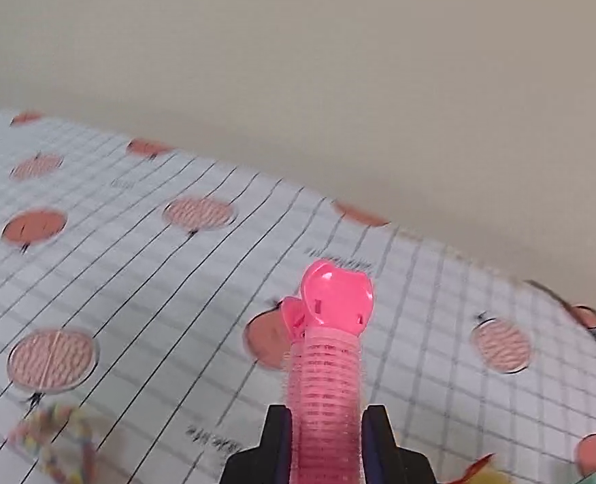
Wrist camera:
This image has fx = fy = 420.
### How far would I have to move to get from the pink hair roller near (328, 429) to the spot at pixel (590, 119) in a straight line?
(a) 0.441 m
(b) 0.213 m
a

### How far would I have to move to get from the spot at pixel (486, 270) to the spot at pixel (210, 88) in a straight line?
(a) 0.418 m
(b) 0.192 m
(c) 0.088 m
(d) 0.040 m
a

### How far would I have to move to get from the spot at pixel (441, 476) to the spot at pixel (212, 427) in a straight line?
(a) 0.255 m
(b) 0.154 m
b

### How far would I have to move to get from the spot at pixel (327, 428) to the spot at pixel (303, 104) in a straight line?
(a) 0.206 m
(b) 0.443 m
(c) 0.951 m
b

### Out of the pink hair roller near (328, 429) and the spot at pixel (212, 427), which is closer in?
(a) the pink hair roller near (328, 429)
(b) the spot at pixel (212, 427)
a

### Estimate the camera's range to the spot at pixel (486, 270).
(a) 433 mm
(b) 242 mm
a

